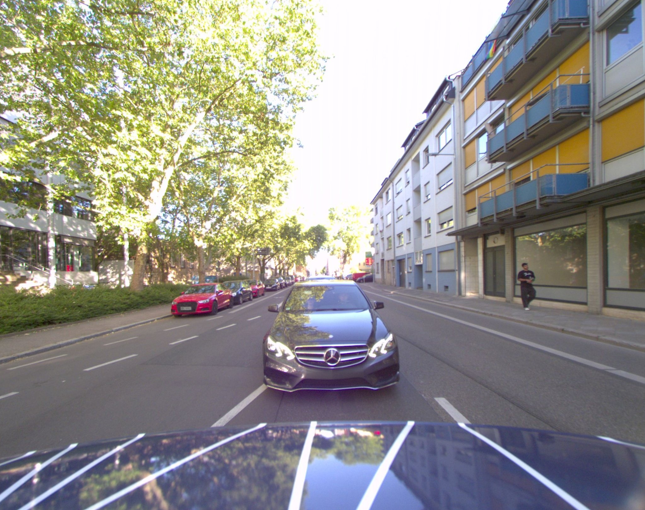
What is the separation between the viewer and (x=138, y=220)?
13058mm

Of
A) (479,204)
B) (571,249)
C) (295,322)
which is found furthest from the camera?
(479,204)

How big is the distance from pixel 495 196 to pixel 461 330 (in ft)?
29.5

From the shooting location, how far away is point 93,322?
10574 millimetres

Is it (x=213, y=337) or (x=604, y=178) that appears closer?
(x=213, y=337)

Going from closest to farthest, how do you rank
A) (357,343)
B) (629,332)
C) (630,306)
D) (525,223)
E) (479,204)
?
(357,343) → (629,332) → (630,306) → (525,223) → (479,204)

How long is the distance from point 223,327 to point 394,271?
84.1ft

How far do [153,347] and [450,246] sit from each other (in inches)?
701

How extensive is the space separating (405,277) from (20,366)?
94.1ft

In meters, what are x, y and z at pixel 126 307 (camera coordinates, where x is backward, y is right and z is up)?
(-12.55, -8.88, -2.40)

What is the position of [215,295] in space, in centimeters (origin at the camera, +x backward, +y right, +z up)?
(-1275, -488, -187)

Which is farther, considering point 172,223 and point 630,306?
point 172,223

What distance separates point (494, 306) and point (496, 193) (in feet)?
16.0

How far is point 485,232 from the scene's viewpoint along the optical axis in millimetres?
15185

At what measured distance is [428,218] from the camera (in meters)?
22.9

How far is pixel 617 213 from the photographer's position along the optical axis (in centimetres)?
878

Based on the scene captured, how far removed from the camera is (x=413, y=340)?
7.15m

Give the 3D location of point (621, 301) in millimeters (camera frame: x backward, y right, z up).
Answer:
(-8494, 8642, -1384)

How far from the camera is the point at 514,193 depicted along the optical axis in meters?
10.9

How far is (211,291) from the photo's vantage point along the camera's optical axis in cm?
1479

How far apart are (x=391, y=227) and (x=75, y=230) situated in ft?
103

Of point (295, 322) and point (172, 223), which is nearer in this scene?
point (295, 322)

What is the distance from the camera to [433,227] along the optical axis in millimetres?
21985
